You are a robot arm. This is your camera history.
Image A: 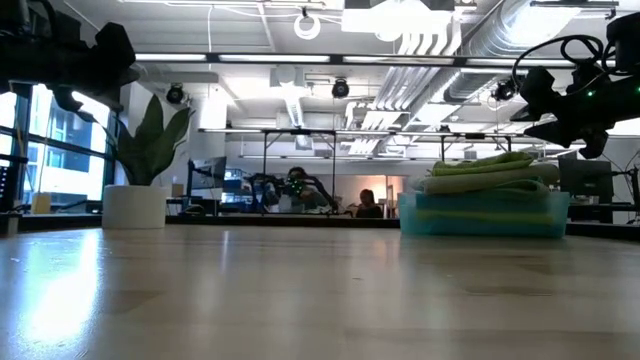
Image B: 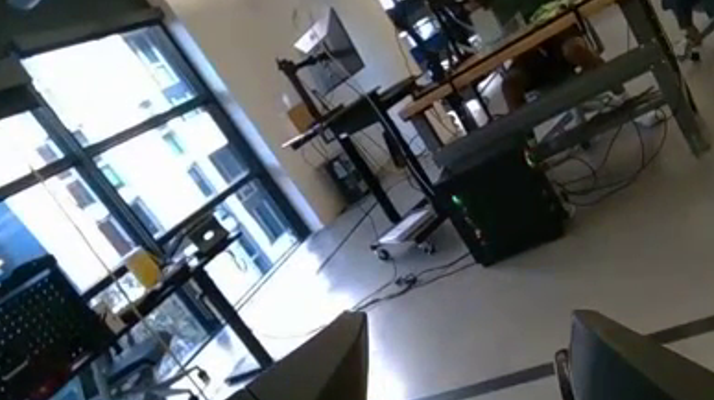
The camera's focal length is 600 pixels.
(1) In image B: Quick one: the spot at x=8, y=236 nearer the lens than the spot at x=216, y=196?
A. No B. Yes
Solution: B
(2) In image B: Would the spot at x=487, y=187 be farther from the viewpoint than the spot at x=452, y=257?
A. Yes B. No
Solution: B
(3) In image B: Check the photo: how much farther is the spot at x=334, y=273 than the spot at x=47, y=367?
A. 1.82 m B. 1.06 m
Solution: A
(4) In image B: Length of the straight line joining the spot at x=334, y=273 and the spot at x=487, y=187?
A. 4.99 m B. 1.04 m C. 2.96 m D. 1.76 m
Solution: D
